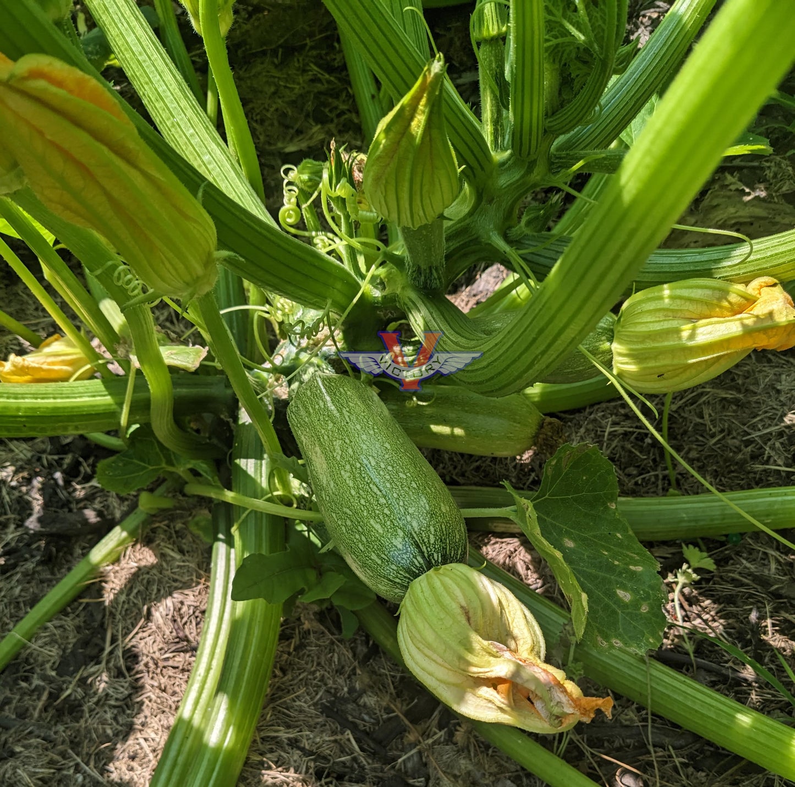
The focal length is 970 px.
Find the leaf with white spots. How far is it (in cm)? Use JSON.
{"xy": [601, 550], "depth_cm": 62.1}
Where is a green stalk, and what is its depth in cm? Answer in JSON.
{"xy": [235, 370], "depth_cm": 54.3}
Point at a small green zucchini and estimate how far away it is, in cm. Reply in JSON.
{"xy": [374, 486], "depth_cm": 58.8}
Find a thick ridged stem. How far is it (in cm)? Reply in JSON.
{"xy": [242, 632], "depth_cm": 68.0}
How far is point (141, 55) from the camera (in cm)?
63.1
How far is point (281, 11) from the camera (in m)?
0.823
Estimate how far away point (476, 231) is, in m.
0.628
